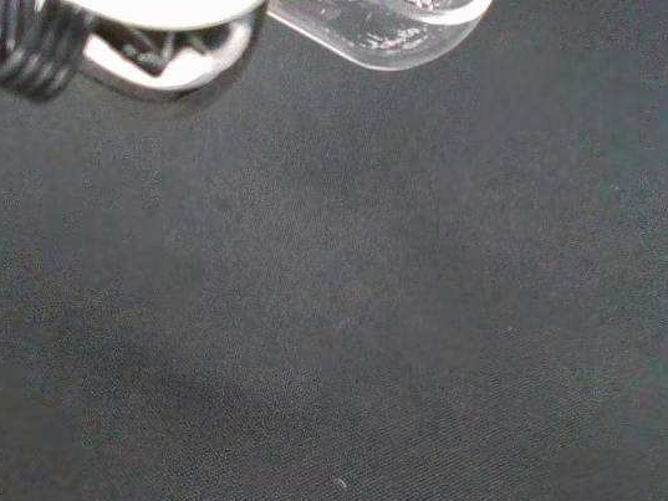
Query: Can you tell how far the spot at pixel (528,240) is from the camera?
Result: That's 9 inches.
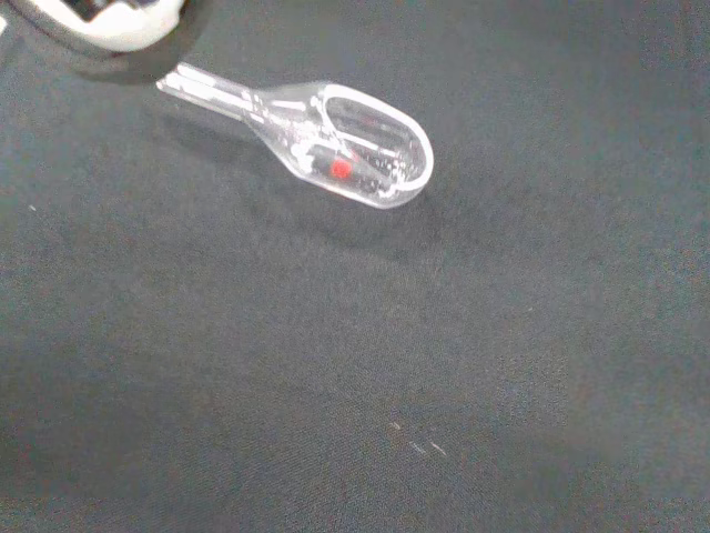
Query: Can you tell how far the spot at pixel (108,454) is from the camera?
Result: That's 8 inches.
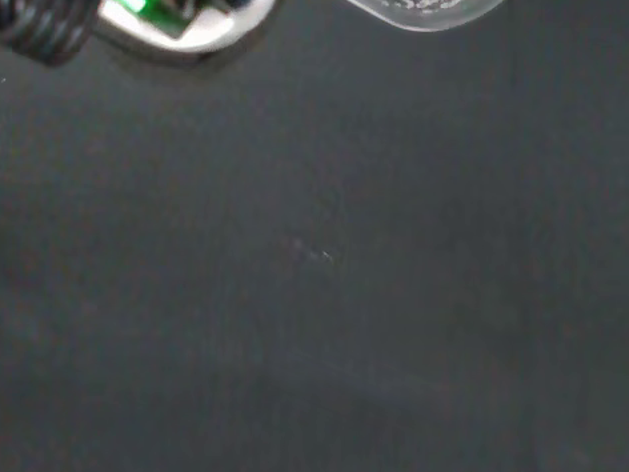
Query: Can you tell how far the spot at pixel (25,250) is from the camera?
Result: That's 13 inches.
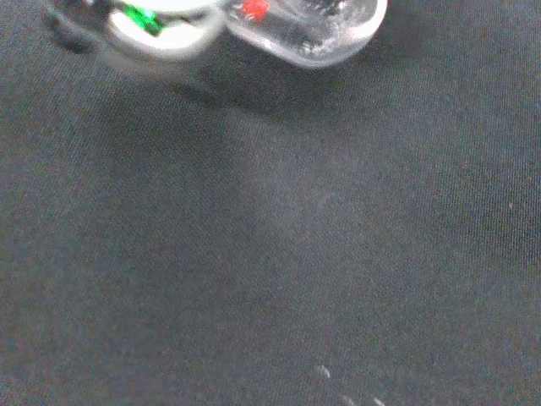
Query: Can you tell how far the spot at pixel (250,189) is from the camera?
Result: That's 5 inches.
